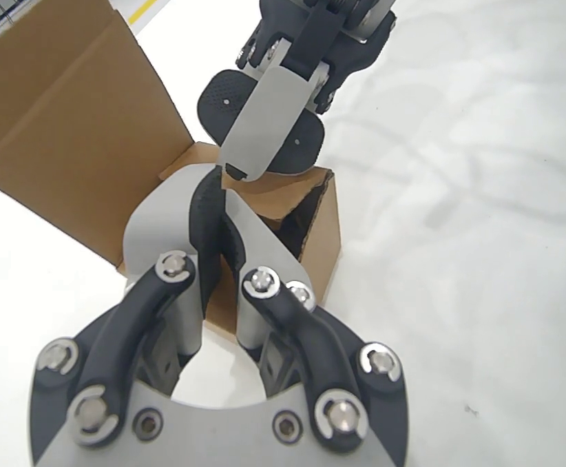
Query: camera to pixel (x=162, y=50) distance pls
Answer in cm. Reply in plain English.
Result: In camera coordinates, pixel (x=162, y=50) has a depth of 38.0 centimeters.
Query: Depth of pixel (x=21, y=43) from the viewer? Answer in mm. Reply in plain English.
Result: The z-distance from the camera to pixel (x=21, y=43) is 75 millimeters.
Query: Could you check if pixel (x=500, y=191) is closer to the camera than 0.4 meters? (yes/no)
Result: Yes
